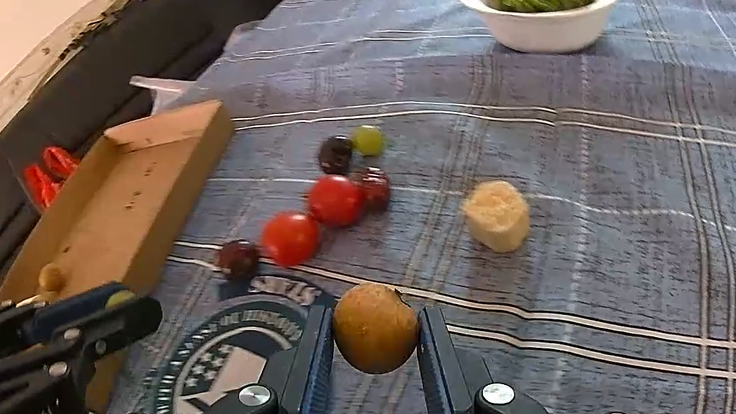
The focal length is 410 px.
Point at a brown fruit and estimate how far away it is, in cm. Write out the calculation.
Location: (373, 326)
Edges: (344, 294), (403, 363)
Apparent size = sqrt((403 - 344)^2 + (363 - 294)^2) = 91 px
Physical size: about 2.7 cm
Depth = focal length * physical size / apparent size = 410 * 2.7 / 91 = 12.2 cm
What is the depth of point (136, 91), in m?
1.07
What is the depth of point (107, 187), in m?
0.41
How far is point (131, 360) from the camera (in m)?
0.24
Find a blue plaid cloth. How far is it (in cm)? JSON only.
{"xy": [676, 287], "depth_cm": 15.7}
